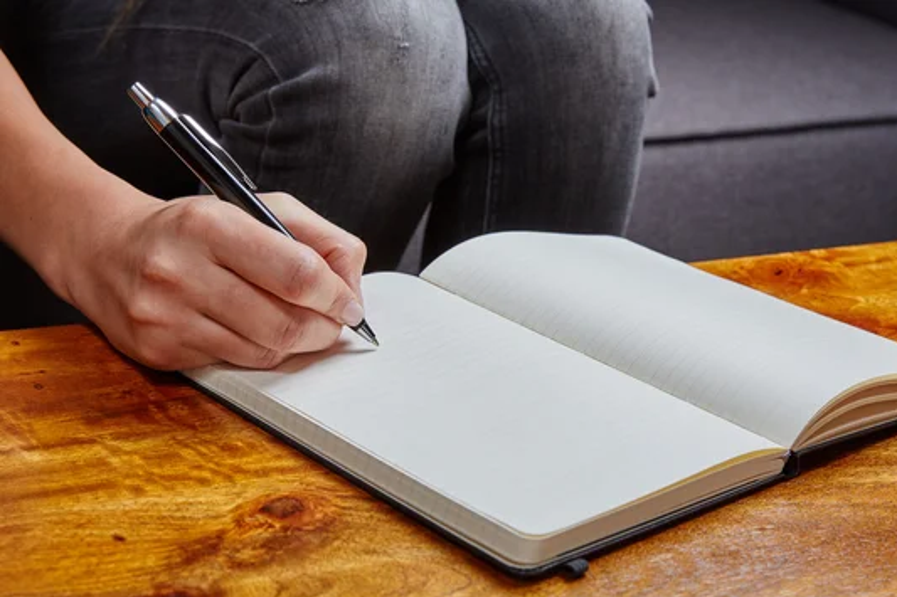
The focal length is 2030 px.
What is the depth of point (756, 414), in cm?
69.6
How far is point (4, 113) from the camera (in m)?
0.794
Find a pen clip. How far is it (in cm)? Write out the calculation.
Location: (217, 150)
Opposite edges: (182, 115), (254, 190)
Size in pixels = √((254 − 182)² + (190 − 115)²) = 104 px
True size ≈ 3.8 cm
Depth = focal length × true size ÷ size in pixels = 2030 × 3.8 ÷ 104 = 74.2 cm
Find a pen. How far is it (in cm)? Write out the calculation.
Location: (214, 167)
Opposite edges: (133, 86), (376, 345)
Size in pixels = √((376 − 133)² + (345 − 86)²) = 355 px
True size ≈ 12.8 cm
Depth = focal length × true size ÷ size in pixels = 2030 × 12.8 ÷ 355 = 73.2 cm
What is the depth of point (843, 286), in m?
0.857
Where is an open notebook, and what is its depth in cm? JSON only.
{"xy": [578, 394], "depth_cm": 70.0}
